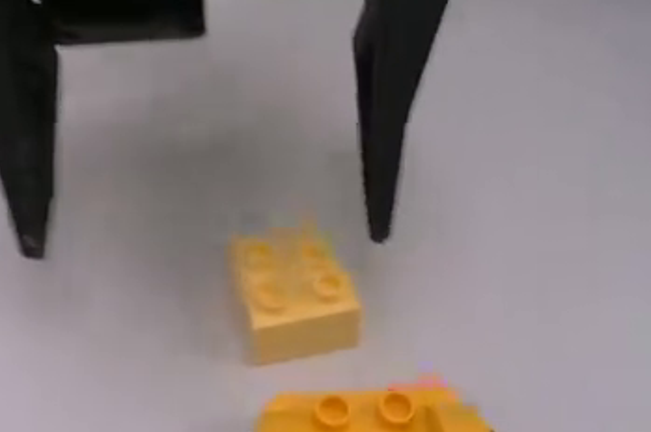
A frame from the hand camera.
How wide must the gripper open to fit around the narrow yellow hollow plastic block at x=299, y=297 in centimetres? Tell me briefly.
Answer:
About 3 cm.
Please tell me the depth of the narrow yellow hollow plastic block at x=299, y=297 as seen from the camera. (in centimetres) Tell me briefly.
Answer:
Somewhere near 22 cm.
